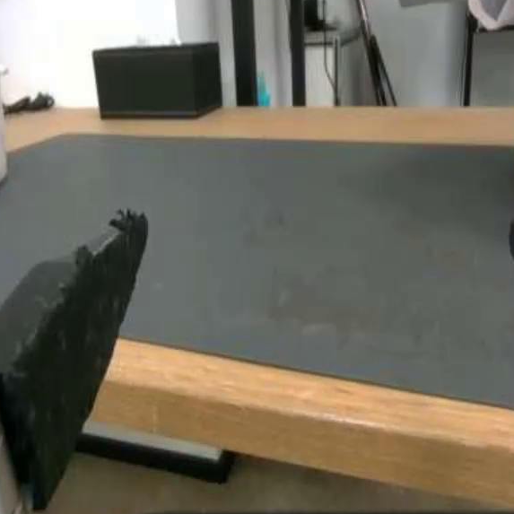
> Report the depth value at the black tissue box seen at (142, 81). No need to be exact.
79 cm
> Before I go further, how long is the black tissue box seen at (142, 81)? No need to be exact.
23 cm
